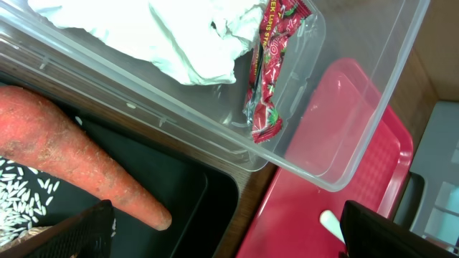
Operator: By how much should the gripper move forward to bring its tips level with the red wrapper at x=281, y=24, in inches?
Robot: 5.6 inches
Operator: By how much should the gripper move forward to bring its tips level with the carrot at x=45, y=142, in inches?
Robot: 1.5 inches
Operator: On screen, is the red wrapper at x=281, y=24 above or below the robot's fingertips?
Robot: above
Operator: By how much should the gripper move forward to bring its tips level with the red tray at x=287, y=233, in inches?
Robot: 5.3 inches
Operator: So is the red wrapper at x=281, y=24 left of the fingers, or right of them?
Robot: right
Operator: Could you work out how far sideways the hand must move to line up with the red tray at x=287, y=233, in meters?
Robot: right: 0.075 meters
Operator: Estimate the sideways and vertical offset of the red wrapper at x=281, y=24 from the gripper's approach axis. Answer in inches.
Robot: right: 1.7 inches, then up: 2.6 inches
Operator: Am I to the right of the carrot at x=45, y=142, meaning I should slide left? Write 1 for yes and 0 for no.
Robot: 1
